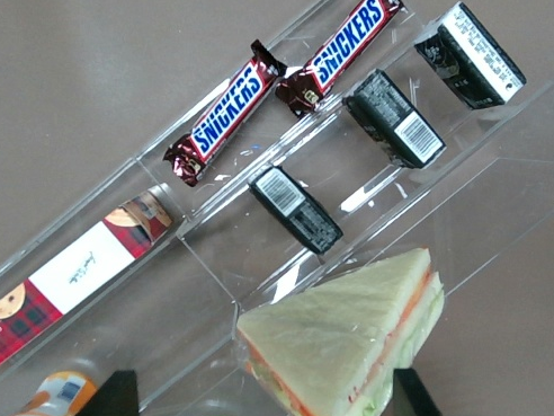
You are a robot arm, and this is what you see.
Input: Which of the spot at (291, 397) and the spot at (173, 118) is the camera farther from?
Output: The spot at (173, 118)
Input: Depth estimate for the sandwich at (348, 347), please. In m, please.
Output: 0.232 m
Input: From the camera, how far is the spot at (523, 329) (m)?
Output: 0.469 m
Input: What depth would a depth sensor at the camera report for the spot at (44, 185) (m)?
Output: 0.440 m
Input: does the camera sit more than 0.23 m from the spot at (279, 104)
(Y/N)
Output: Y
